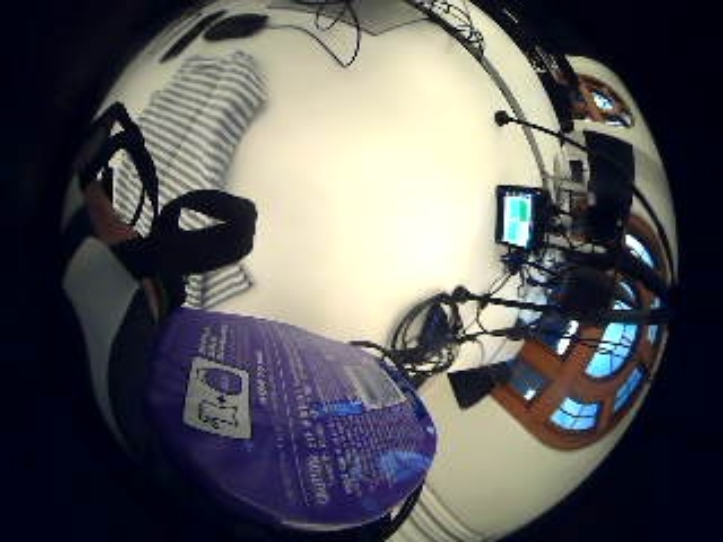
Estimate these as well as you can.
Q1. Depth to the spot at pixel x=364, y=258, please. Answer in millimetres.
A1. approx. 248 millimetres

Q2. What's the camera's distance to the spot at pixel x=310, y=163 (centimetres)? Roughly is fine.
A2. approx. 18 centimetres

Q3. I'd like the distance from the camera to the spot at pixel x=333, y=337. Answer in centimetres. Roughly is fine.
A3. approx. 27 centimetres

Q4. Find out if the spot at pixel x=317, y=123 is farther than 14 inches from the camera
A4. no

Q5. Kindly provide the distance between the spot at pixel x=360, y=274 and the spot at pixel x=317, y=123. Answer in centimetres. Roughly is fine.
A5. approx. 21 centimetres

